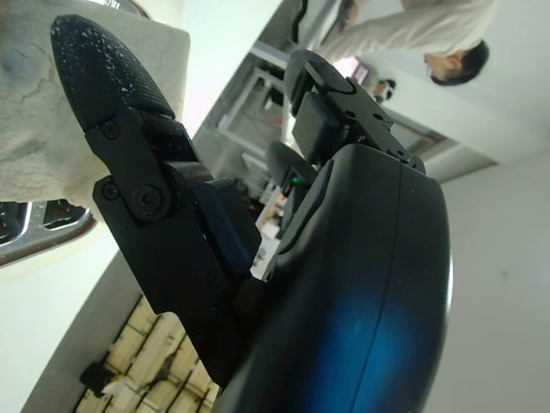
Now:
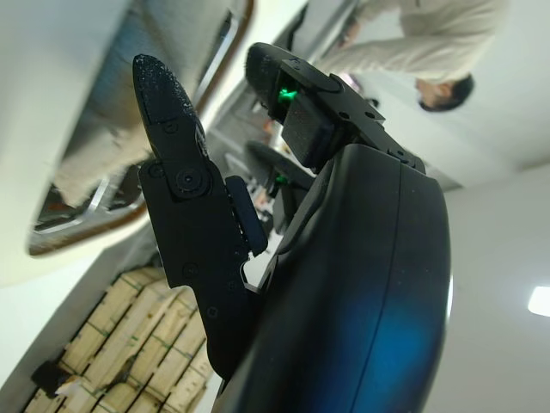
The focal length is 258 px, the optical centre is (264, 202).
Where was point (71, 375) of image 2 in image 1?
[116, 375]
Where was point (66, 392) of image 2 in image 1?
[112, 391]
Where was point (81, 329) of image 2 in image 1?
[122, 331]
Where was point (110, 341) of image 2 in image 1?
[149, 341]
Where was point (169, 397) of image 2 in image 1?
[208, 393]
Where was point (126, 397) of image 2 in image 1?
[168, 393]
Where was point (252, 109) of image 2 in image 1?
[264, 107]
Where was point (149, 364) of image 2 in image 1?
[188, 361]
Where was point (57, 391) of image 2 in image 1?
[103, 391]
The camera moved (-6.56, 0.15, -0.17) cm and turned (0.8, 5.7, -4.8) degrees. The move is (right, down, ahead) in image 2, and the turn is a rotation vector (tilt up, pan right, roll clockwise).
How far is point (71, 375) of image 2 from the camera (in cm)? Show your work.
Match in image 1: (116, 375)
Lens distortion: small
With the camera's turn undone = (116, 375) rotated by (-0.8, -5.7, 4.8) degrees = (62, 377)
Shift in x = 62 − 71 = -9 px, too small to triangulate
Depth by eye ≈ 249.2 cm
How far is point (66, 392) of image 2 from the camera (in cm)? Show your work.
Match in image 1: (112, 391)
Lens distortion: too large to triangulate
Depth by eye ≈ 248.0 cm
